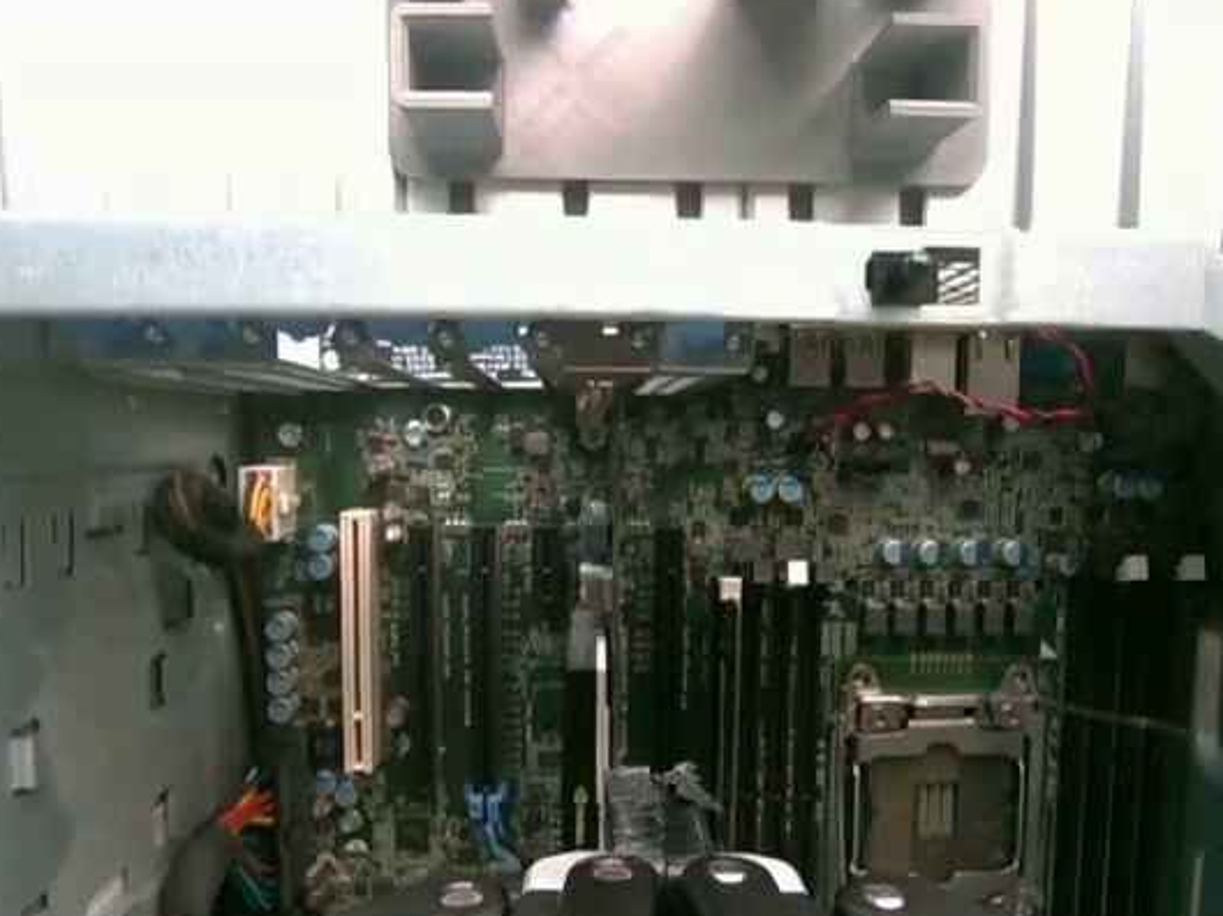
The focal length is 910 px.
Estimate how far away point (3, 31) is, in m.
0.300
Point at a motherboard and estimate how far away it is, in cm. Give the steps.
Pixel: (784, 581)
Edge pixels: (266, 623), (1066, 626)
Apparent size = sqrt((1066 - 266)^2 + (626 - 623)^2) = 800 px
Real size ≈ 27.2 cm
Depth = focal length * real size / apparent size = 910 * 27.2 / 800 = 30.9 cm
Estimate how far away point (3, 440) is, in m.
0.179
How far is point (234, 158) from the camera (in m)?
0.309
